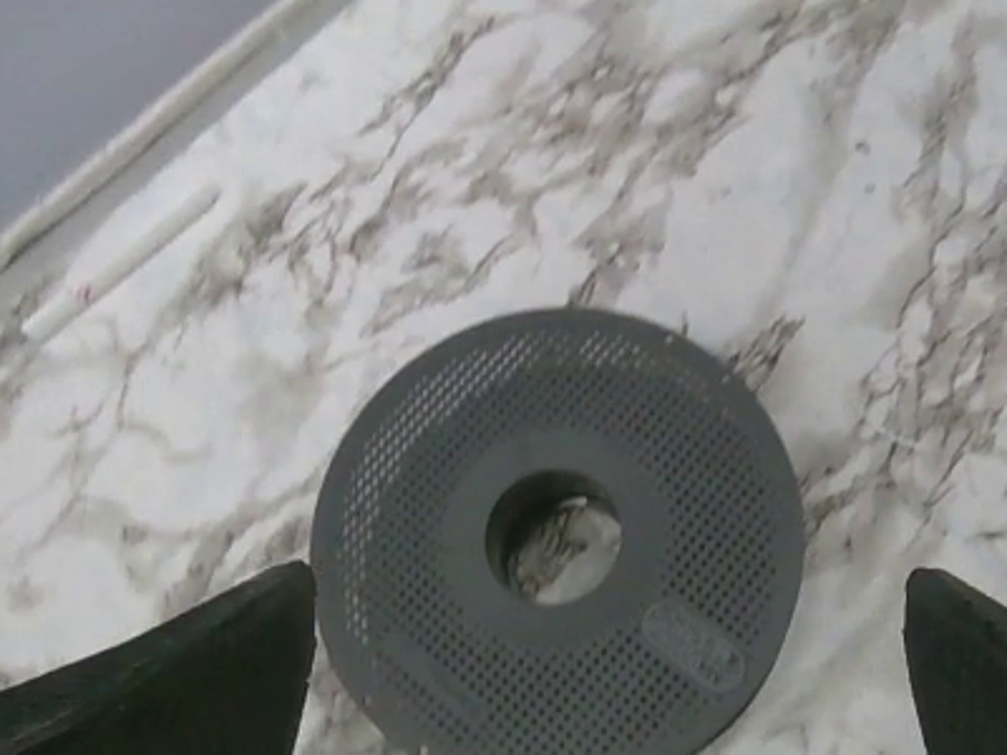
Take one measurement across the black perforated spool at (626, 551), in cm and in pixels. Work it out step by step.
Actual size ≈ 19.7 cm
Edges: (313, 551), (801, 551)
Size in the image = 801 − 313 = 488 px
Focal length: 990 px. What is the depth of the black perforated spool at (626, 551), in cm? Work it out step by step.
Depth = focal length × actual size ÷ size in the image = 990 × 19.7 ÷ 488 = 40.0 cm
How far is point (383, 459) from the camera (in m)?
0.410
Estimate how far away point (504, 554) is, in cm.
43.9
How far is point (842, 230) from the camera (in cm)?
49.8
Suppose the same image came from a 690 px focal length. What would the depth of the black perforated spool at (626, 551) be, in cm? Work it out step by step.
Depth = focal length × actual size ÷ size in the image = 690 × 19.7 ÷ 488 = 27.9 cm
